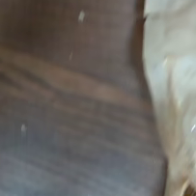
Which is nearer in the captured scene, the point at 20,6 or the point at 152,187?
the point at 20,6

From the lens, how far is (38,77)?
0.155 metres

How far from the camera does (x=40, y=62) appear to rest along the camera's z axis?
153mm

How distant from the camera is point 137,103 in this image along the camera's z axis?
158 mm

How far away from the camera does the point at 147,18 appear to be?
14.3 centimetres

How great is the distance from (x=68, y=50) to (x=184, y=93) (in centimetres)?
5.7

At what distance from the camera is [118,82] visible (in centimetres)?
15.5

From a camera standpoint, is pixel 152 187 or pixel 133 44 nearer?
pixel 133 44

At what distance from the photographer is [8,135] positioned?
165 mm

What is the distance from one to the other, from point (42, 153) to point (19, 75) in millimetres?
44

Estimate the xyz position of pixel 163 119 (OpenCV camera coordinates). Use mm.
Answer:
(30, 10, 150)

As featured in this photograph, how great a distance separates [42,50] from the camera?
152 millimetres

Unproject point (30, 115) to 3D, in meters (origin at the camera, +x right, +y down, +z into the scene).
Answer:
(-0.036, 0.009, 0.161)

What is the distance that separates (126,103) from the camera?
0.158 m

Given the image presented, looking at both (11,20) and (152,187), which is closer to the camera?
(11,20)

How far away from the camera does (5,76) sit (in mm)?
156

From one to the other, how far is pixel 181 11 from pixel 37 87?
7.4 centimetres

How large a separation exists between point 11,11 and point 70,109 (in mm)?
56

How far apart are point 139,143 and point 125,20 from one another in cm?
6.1

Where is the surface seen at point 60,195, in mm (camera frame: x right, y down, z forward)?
(-22, 56, 174)

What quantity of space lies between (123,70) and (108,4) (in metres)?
0.031
